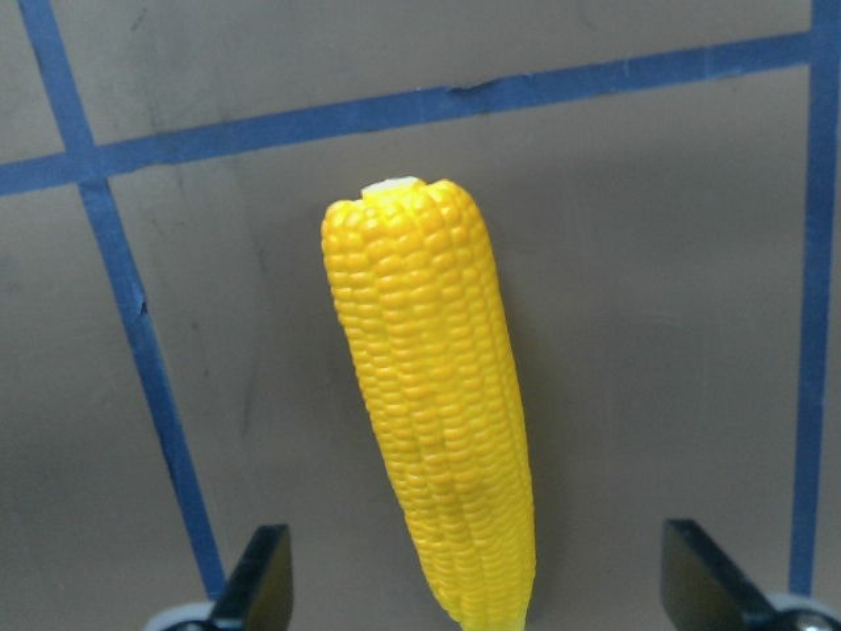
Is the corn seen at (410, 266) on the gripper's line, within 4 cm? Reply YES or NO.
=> NO.
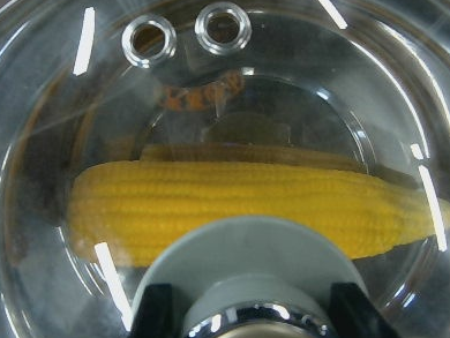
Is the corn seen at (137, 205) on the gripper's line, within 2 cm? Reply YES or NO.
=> NO.
